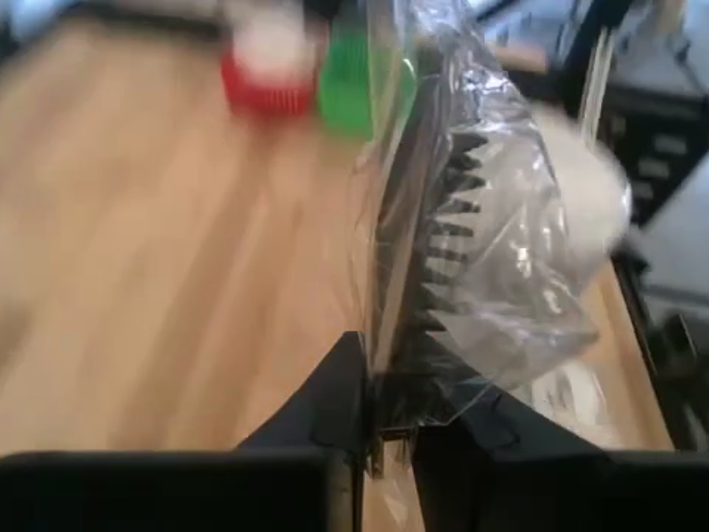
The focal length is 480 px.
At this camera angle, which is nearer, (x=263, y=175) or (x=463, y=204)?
(x=463, y=204)

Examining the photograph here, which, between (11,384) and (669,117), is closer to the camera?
(11,384)

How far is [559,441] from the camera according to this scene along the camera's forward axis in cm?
6.1

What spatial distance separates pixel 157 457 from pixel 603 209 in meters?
0.21

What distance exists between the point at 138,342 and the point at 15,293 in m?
0.11

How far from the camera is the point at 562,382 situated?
355 mm

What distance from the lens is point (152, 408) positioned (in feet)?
1.09

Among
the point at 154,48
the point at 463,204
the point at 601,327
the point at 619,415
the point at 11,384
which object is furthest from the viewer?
the point at 154,48

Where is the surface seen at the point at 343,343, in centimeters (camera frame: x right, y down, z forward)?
(-0.2, 1.6, 9.8)

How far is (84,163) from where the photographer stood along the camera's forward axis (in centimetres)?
49.3

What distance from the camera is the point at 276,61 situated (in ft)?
1.82

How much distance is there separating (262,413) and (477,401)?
29.5cm

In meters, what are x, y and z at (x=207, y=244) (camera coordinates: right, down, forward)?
(-0.137, -0.020, 0.442)

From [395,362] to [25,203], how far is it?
495 mm

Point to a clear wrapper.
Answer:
(439, 253)

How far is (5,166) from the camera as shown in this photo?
0.48 m

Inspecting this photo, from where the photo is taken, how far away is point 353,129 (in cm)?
56.9

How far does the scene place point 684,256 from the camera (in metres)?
1.88

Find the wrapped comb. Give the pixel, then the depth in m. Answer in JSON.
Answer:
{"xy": [386, 387], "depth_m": 0.076}
